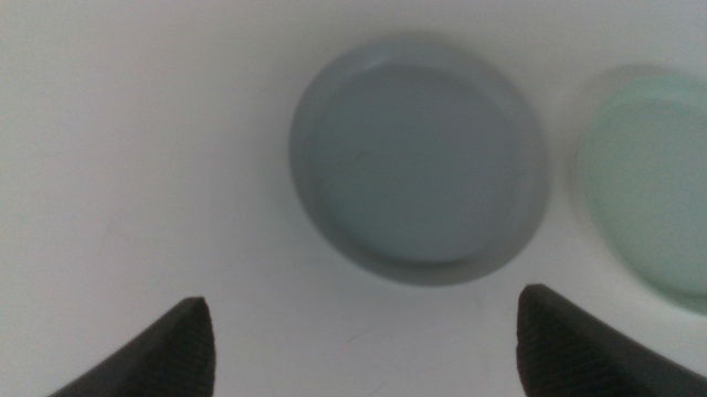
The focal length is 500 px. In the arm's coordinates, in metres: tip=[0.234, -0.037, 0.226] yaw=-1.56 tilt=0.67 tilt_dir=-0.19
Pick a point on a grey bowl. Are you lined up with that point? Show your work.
Grey bowl: pixel (420, 160)
Spot straight below the gripper: (319, 333)
Gap right in the picture ≈ 0.073 m
Gap up in the picture ≈ 0.114 m
Picture right, in the arm's axes = (cos(yaw), sin(yaw)) = (cos(-1.56), sin(-1.56)) = (0.011, -1.000)
Picture up, in the arm's axes = (-sin(yaw), cos(yaw)) = (1.000, 0.011)
Move = gap right × picture right + gap up × picture up = 0.073 × (0.011, -1.000) + 0.114 × (1.000, 0.011) = (0.115, -0.072) m
New position = tip + move = (0.234, -0.037) + (0.115, -0.072) = (0.349, -0.109) m
Length of the move = √(0.115² + (-0.072)²) = 0.136 m
Lined up (within 0.02 m)? 0.136 ≥ 0.02, so no
